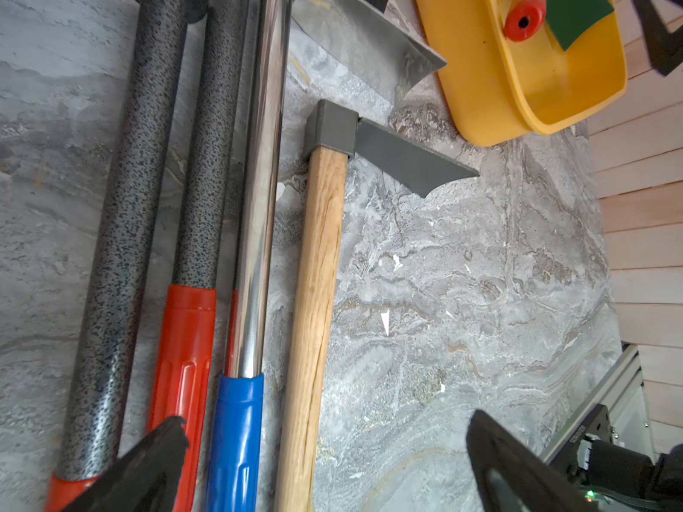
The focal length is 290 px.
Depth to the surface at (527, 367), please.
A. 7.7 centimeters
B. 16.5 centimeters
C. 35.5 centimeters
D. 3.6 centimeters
C
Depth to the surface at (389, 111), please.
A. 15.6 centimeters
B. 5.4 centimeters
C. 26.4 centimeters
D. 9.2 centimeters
C
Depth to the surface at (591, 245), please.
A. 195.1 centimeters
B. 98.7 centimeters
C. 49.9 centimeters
C
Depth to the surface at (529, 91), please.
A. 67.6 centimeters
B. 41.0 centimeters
B
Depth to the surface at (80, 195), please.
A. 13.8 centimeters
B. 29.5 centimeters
A
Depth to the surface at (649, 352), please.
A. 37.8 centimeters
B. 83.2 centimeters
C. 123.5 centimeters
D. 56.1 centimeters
D
